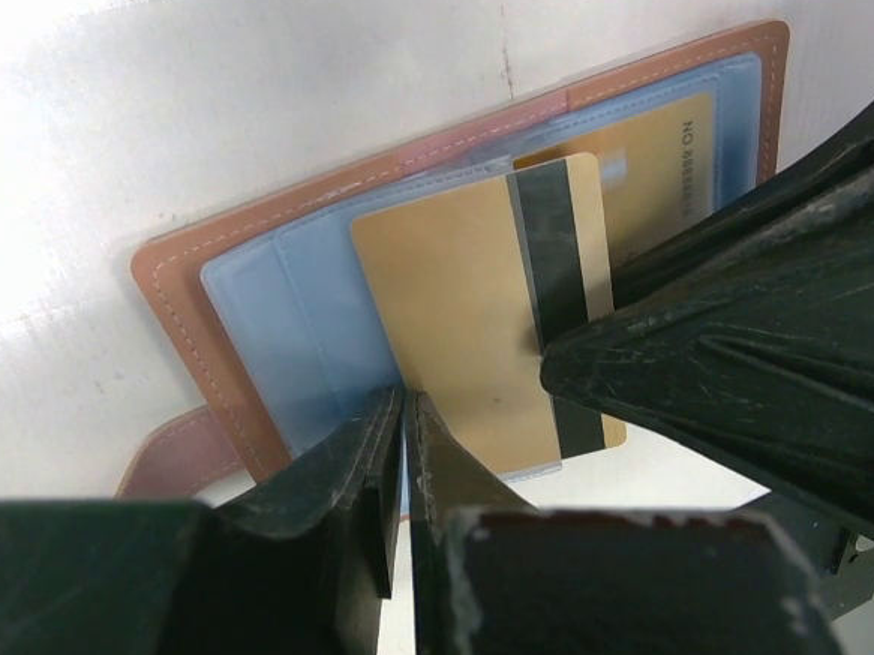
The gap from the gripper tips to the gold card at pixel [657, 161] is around 0.085 metres.
